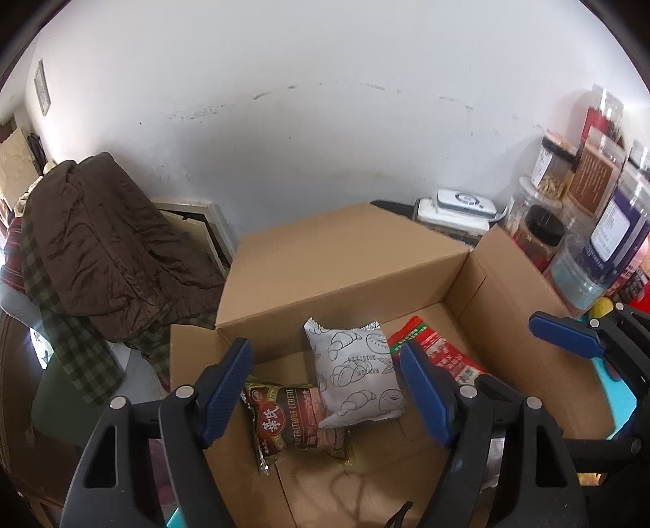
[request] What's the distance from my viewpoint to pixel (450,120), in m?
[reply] 0.273m
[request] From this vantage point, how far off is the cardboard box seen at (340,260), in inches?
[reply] 9.0in
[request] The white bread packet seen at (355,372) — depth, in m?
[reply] 0.170m
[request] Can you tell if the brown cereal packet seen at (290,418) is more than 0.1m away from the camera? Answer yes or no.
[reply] yes
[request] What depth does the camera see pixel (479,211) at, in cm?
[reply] 30.7cm
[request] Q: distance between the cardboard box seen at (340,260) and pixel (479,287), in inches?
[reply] 5.4in
